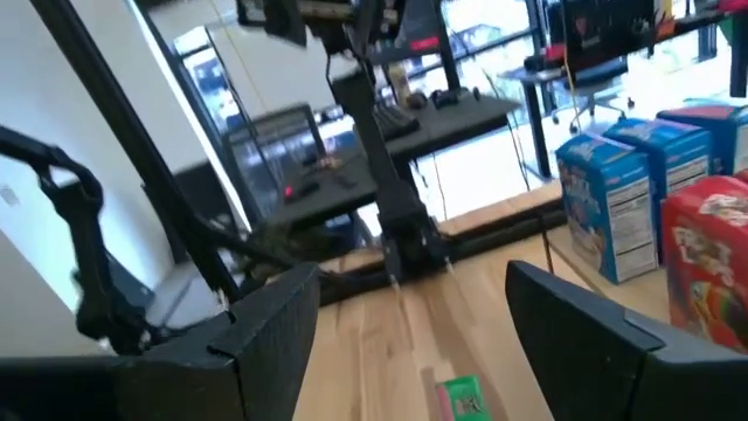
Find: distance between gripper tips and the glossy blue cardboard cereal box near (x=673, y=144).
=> 0.304 m
